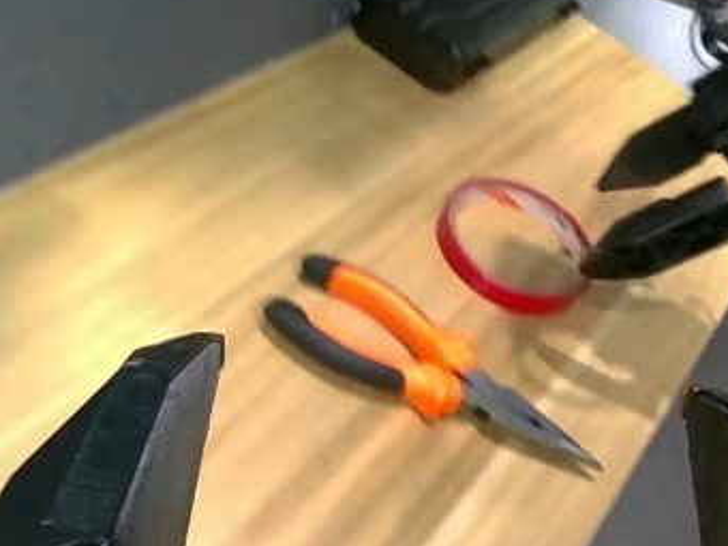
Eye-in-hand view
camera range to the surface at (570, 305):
448 mm.
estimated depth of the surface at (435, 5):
536 mm.
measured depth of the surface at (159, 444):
96 mm.
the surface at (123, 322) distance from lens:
367 mm.
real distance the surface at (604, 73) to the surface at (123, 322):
427 mm.
